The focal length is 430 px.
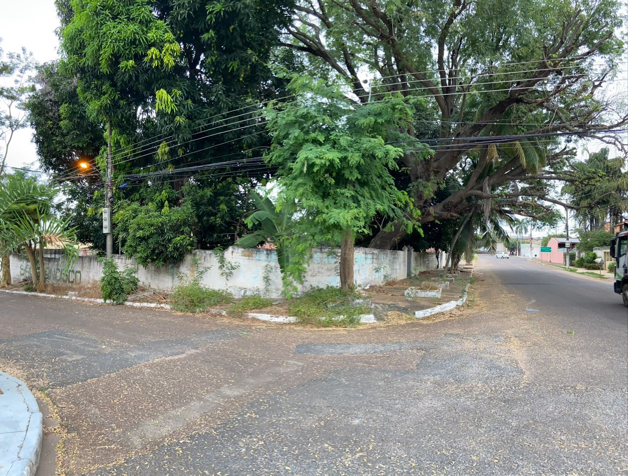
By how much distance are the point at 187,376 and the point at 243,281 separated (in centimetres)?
709

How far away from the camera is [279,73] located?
10719 millimetres

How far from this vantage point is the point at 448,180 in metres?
20.6

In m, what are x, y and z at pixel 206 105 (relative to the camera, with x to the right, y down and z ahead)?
(-3.51, -4.32, 14.02)

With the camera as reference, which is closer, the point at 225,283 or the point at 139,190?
the point at 225,283

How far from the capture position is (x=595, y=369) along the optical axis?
6008mm

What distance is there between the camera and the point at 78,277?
717 inches

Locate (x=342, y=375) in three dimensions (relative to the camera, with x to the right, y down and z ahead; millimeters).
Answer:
(389, 1880, 5852)

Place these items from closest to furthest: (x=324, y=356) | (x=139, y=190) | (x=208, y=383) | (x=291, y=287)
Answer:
(x=208, y=383)
(x=324, y=356)
(x=291, y=287)
(x=139, y=190)

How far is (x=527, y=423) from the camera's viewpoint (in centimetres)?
416

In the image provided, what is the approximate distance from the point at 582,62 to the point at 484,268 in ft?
109

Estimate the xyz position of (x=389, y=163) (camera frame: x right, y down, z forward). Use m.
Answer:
(1.68, -1.66, 9.58)

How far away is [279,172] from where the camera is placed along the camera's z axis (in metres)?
10.6

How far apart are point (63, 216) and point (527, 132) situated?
1895 cm

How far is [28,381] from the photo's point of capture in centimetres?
574

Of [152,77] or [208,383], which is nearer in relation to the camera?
[208,383]

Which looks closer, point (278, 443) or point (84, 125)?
point (278, 443)

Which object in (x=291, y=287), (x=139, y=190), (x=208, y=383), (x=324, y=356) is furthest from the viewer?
(x=139, y=190)

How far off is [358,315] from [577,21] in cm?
1157

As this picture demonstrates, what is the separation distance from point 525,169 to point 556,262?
52026mm

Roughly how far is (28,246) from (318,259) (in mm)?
12553

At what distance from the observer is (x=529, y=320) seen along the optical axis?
10203 millimetres

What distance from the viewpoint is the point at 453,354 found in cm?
692
